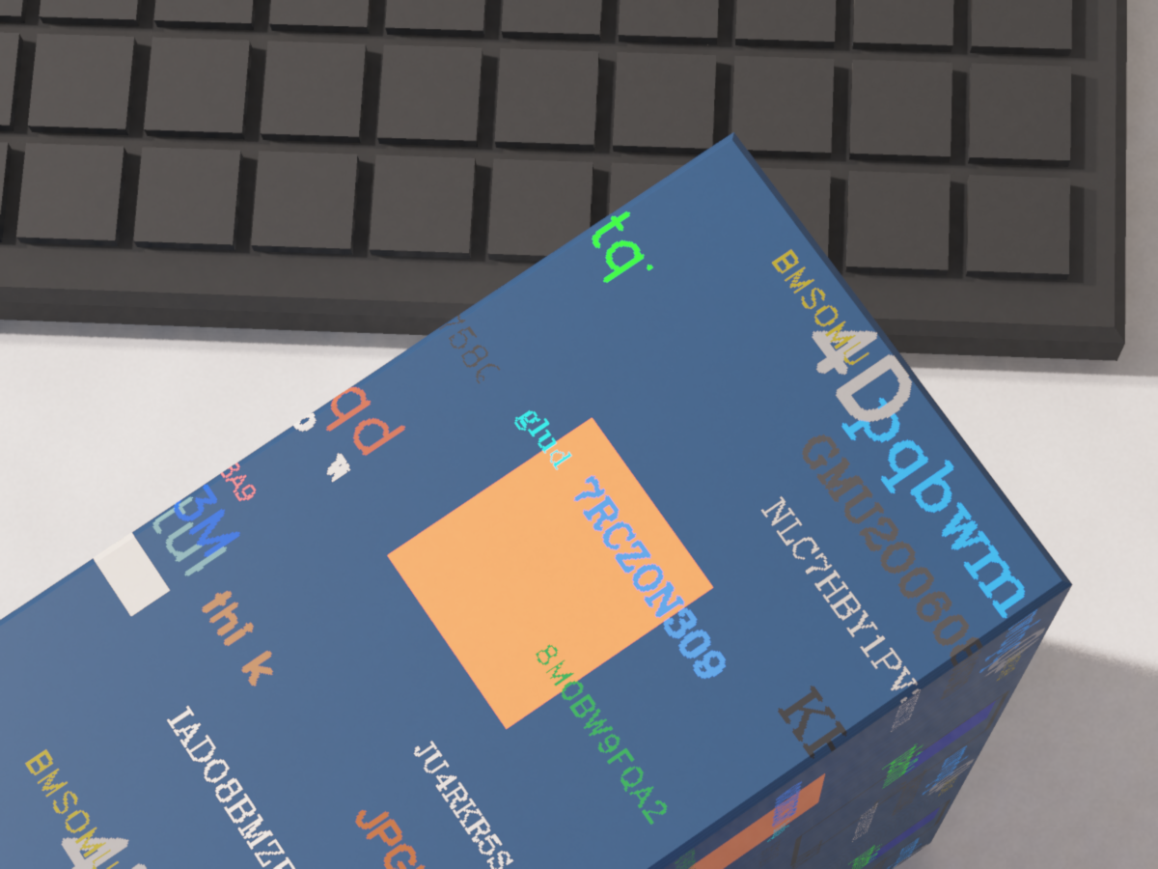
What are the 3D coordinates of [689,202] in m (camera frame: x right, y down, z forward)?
(0.011, -0.023, 0.298)

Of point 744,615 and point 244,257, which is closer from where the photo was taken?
point 744,615

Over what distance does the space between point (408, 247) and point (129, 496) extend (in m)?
0.06

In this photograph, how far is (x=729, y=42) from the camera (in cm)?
49.5

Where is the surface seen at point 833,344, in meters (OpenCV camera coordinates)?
(0.025, -0.009, 0.294)

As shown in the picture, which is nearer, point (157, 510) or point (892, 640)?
point (892, 640)

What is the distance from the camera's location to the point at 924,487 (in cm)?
28.9

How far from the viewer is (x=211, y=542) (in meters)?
0.29

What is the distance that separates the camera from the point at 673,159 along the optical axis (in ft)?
1.61

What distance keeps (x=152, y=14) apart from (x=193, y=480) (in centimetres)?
7.7

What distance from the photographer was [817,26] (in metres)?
0.49

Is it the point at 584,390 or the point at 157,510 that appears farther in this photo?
the point at 157,510

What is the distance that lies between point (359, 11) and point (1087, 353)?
0.13 meters

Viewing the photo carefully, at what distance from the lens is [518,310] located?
296mm

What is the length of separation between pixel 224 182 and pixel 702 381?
0.21m

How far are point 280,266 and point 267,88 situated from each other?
0.03m

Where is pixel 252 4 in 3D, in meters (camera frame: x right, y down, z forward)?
(-0.053, -0.070, 0.497)

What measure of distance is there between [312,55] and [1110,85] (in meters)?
0.13

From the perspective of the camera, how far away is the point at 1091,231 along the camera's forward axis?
0.48 m

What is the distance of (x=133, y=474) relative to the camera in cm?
49.5

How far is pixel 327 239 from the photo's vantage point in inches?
19.13
